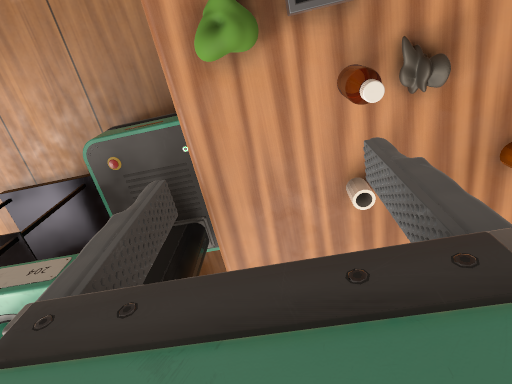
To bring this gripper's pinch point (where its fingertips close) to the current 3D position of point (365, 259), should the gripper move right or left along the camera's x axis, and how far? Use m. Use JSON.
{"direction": "right", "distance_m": 0.018}

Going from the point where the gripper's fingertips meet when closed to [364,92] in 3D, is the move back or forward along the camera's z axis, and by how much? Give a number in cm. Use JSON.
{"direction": "forward", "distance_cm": 20.5}

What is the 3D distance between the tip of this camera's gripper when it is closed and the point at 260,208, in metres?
0.403

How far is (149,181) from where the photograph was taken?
115.3 cm

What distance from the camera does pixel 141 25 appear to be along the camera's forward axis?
3.848 feet

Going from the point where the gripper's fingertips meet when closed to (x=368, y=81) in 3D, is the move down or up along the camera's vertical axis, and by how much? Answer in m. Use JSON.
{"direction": "up", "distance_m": 0.125}

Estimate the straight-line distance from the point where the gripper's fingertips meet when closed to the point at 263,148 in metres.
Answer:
0.359

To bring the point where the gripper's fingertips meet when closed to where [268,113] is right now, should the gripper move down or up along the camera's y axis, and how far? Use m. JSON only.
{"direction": "up", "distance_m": 0.117}

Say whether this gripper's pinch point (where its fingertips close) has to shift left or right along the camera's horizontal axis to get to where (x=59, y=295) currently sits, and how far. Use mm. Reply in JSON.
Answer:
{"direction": "left", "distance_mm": 67}

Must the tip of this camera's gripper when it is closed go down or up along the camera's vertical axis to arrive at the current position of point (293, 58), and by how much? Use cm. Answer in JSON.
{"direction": "up", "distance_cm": 18.9}

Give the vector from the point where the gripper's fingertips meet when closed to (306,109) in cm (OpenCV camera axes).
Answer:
(7.3, -12.2, 32.4)

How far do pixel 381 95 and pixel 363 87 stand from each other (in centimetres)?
2.3

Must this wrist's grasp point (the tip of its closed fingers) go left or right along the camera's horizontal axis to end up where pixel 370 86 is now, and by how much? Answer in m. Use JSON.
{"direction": "right", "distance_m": 0.130}

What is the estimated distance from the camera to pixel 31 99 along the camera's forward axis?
1.300m

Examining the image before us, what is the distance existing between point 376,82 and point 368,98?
2.0 centimetres

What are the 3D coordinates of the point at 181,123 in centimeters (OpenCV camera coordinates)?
(-12.1, -11.1, 53.0)

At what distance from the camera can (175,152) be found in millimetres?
1104

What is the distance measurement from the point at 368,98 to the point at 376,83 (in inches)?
0.73

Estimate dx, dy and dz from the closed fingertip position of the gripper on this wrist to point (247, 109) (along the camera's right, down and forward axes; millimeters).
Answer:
(-19, -122, 328)

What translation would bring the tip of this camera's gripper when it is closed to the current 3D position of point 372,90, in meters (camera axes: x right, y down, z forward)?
(0.133, -0.114, 0.204)
